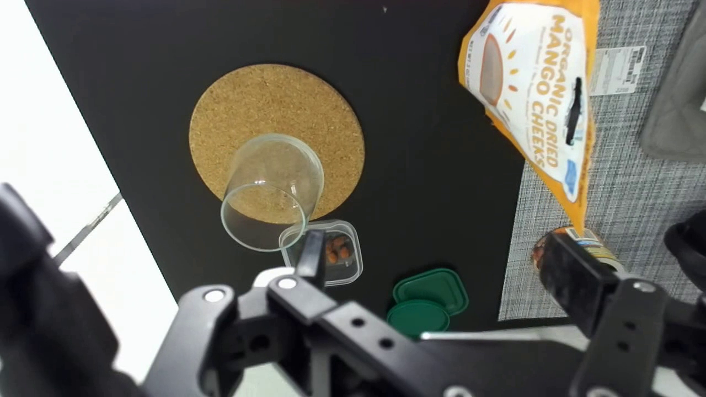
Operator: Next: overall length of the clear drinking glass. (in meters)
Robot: 0.124
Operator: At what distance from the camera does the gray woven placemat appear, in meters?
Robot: 0.463
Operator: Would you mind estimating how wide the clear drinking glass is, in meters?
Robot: 0.081
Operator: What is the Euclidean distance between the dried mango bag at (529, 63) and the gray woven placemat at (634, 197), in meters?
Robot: 0.287
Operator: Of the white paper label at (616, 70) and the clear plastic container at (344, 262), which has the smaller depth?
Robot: white paper label
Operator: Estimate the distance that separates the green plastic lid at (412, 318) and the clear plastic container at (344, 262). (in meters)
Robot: 0.139
